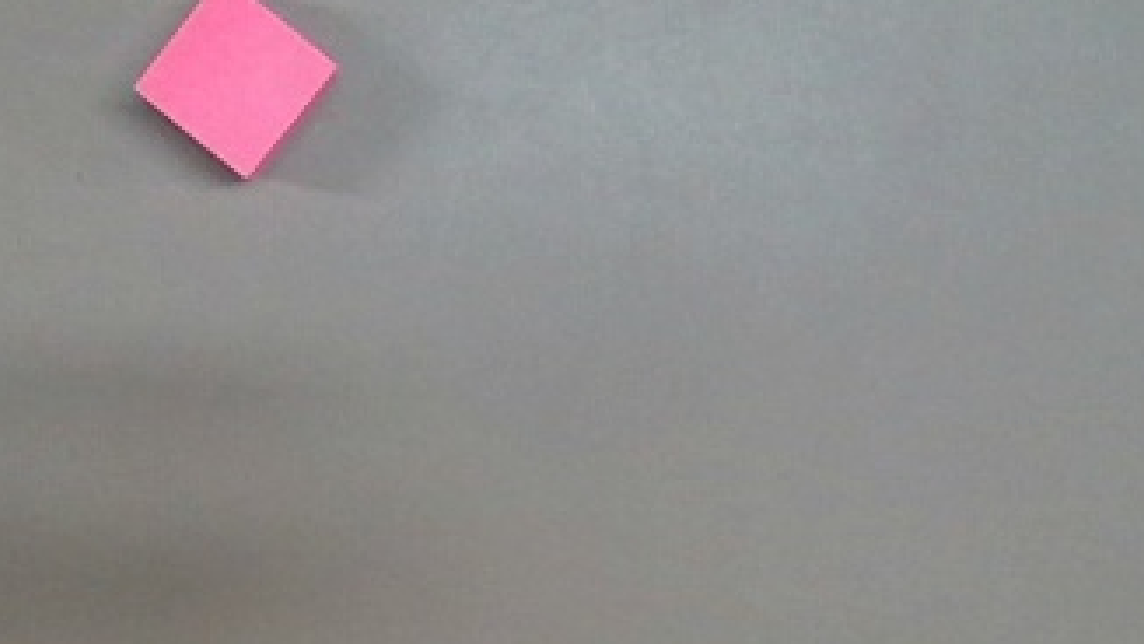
Q1. Confirm or deny: the pink block is wider than 9 centimeters.
A1. No.

